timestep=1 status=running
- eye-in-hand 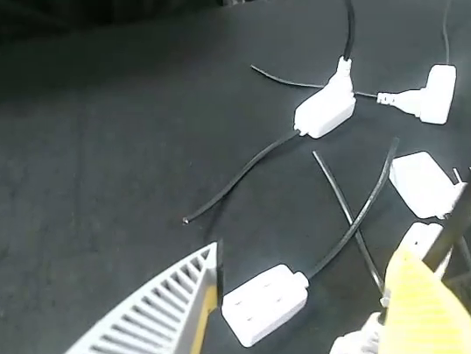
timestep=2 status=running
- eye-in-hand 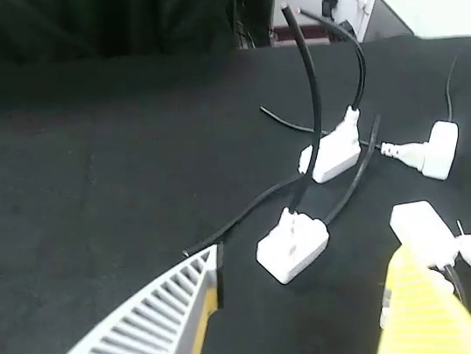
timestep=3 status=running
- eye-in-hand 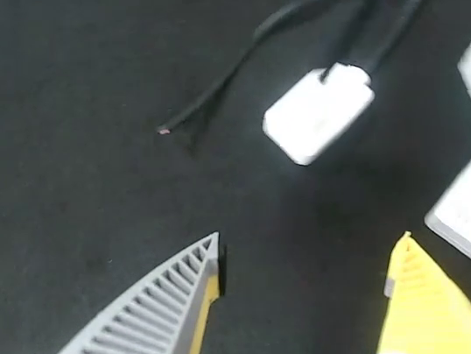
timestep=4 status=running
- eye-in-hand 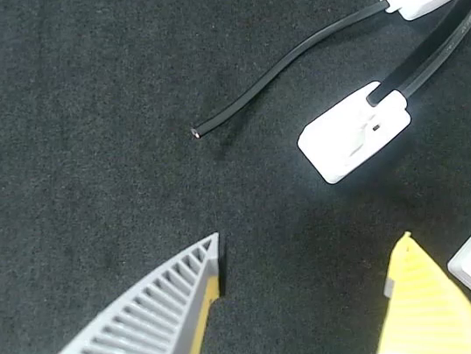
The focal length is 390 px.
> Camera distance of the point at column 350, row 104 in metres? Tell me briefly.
Depth: 0.169m.
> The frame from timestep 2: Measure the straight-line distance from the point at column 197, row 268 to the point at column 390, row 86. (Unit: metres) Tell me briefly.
0.365m
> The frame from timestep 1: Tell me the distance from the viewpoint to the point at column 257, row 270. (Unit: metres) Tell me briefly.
0.262m or so.
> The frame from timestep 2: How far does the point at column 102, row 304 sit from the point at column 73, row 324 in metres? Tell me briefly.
Roughly 0.020m in a straight line.
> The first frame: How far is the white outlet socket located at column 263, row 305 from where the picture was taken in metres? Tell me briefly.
0.230m, roughly.
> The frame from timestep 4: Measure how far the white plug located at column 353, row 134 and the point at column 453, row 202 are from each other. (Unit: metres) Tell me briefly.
roughly 0.065m
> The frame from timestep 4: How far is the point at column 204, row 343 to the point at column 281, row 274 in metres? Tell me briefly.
Roughly 0.046m.
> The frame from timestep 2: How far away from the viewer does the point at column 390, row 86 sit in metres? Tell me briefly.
0.413m from the camera.
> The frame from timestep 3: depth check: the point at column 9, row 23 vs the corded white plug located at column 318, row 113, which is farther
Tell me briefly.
The point at column 9, row 23.
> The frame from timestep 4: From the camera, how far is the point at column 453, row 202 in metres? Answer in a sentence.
I'd say 0.186m.
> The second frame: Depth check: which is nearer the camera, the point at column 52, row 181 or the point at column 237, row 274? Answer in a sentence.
The point at column 237, row 274 is nearer.
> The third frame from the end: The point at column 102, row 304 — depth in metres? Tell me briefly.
Depth: 0.262m.
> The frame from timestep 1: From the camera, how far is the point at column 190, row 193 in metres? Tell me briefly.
About 0.300m from the camera.
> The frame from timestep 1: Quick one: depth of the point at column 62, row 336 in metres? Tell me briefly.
Roughly 0.248m from the viewpoint.
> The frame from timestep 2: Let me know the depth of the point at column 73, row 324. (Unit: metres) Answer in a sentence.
The camera is 0.254m from the point at column 73, row 324.
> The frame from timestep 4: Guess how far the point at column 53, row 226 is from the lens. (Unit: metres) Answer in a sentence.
I'd estimate 0.187m.
